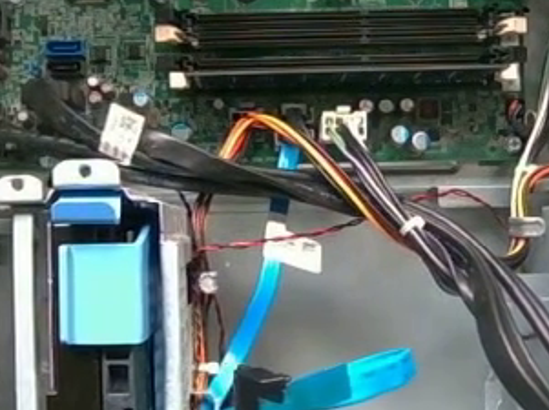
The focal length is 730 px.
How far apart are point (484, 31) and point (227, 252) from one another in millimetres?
151

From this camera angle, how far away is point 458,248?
27.1 centimetres

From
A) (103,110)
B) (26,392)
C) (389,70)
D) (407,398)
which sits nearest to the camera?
(26,392)

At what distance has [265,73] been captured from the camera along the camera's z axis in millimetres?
301

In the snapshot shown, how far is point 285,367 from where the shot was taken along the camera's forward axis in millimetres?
343

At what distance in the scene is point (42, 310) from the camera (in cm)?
19.0

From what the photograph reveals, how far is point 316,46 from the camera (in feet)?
1.058

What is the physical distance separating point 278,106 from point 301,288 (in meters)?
0.087

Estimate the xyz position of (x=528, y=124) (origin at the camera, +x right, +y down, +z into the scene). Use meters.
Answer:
(0.113, -0.036, 0.331)

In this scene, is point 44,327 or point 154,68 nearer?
point 44,327

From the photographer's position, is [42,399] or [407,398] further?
[407,398]

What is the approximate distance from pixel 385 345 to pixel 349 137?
110 mm

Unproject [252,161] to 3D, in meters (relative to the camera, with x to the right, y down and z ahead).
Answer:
(-0.010, -0.019, 0.317)

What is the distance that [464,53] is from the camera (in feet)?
1.072

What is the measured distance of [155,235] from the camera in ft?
0.653

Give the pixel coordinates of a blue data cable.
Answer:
[292, 390]

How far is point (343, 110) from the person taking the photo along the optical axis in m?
0.309

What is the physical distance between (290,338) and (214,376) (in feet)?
0.279
